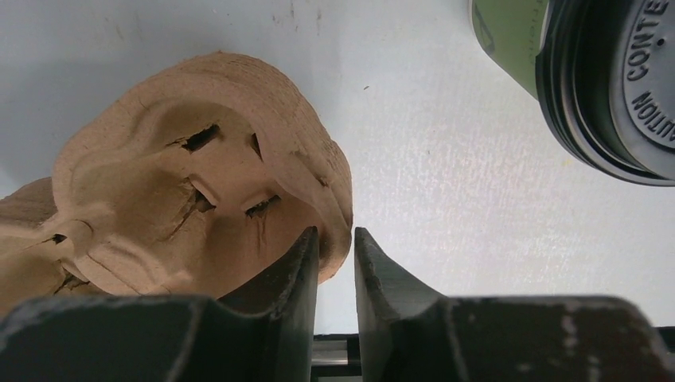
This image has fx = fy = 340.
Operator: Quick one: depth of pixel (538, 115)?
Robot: about 20.0 centimeters
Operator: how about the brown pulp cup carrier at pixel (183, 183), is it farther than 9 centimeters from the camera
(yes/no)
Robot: yes
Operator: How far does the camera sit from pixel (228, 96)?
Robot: about 11.2 centimeters
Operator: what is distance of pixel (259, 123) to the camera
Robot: about 11.7 centimeters
